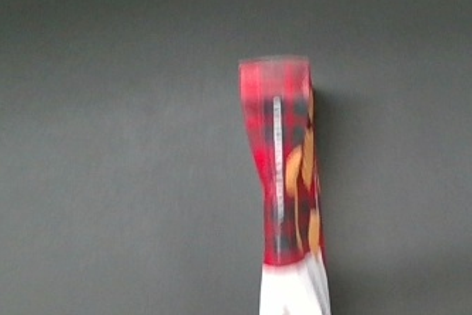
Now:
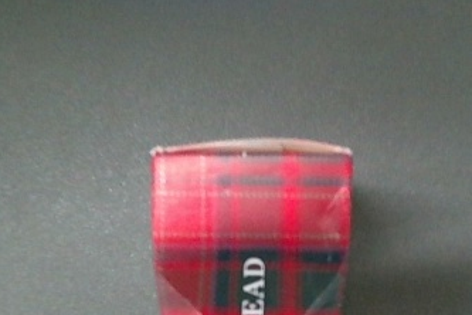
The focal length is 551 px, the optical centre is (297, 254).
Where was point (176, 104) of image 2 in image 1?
[229, 52]
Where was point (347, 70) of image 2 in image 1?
[316, 31]
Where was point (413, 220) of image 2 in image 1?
[352, 107]
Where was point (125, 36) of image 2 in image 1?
[201, 18]
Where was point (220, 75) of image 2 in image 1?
[250, 37]
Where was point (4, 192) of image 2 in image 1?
[144, 102]
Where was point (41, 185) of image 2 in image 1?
[163, 97]
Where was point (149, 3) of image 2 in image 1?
[212, 0]
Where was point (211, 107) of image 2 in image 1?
[247, 53]
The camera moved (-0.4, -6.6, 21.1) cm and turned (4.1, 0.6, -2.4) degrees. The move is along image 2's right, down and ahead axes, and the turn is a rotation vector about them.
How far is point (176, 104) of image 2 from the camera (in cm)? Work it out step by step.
In image 1: (229, 52)
Lens distortion: small
Corrected for the turn = (229, 52) rotated by (-4.1, -0.6, 2.4) degrees = (232, 93)
Shift in x = 232 - 176 = 56 px
Pixels from centre = 232 - 297 = -65 px
Depth = (focal length * move right - pixels from centre * move ahead) / shift = (551 * (-0.4) - (-65) * 21.1) / 56 = (-220.4 - (-1371.5)) / 56 = 1151.1 / 56 = 20.6 cm
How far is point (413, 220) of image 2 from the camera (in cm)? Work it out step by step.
In image 1: (352, 107)
Lens distortion: small
Corrected for the turn = (352, 107) rotated by (-4.1, -0.6, 2.4) degrees = (351, 151)
Shift in y = 151 - 220 = -69 px
Pixels from centre = 151 - 254 = -103 px
Depth = (focal length * move down - pixels from centre * move ahead) / shift = (551 * (-6.6) - (-103) * 21.1) / (-69) = (-3636.6 - (-2173.3)) / (-69) = -1463.3 / (-69) = 21.2 cm
